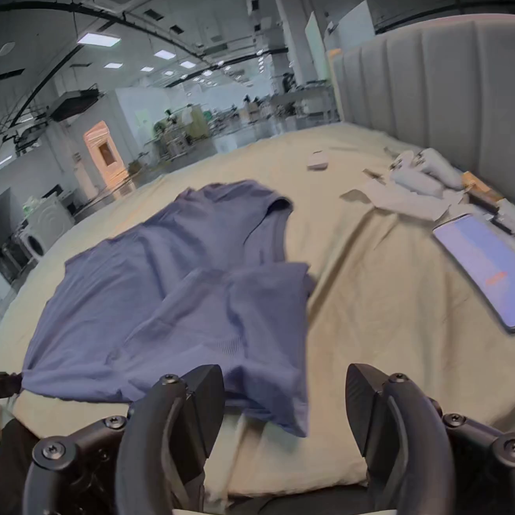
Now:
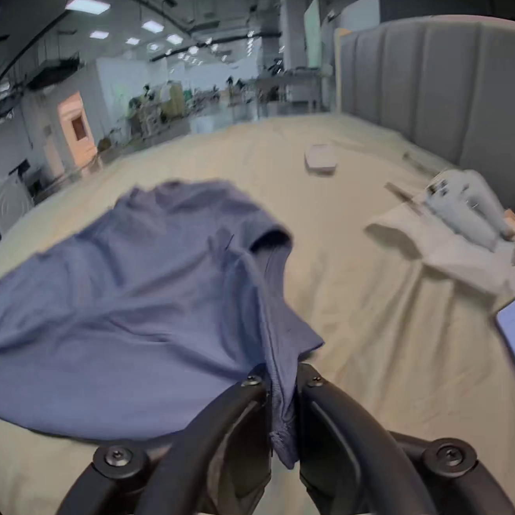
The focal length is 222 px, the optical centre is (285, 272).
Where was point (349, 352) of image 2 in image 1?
[320, 248]
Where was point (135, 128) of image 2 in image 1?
[163, 150]
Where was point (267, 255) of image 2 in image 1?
[276, 215]
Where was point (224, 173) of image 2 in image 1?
[250, 176]
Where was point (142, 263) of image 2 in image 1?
[202, 227]
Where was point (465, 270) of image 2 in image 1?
[406, 206]
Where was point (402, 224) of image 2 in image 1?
[361, 187]
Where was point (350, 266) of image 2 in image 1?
[326, 213]
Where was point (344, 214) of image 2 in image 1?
[328, 189]
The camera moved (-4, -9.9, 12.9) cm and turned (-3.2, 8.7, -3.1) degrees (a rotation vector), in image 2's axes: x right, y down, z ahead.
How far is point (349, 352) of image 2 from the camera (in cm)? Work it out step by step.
Same point in image 1: (320, 248)
Lens distortion: too large to triangulate
Depth ≈ 14.5 cm
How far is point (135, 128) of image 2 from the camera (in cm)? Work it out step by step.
Same point in image 1: (163, 150)
Lens distortion: too large to triangulate
Depth ≈ 424.2 cm
